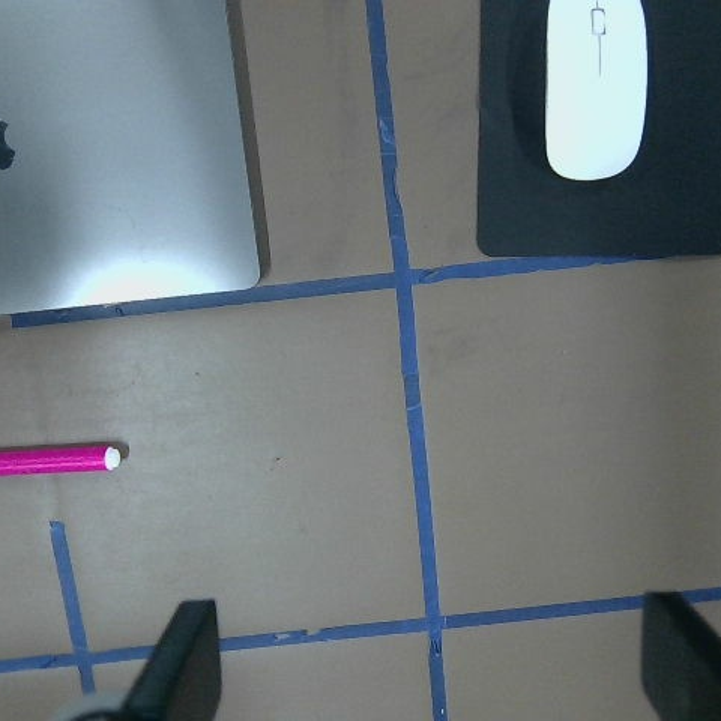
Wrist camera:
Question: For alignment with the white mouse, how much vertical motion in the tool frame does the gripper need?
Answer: 192 millimeters up

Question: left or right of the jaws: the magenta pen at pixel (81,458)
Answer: left

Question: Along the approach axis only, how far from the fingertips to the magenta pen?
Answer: 285 millimeters

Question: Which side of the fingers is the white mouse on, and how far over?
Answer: 118 millimeters to the right

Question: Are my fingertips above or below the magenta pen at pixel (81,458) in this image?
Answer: below

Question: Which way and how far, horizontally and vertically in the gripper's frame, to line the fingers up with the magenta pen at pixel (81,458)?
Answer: 201 millimeters to the left / 31 millimeters down

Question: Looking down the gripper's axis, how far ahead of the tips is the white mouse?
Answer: 267 millimeters

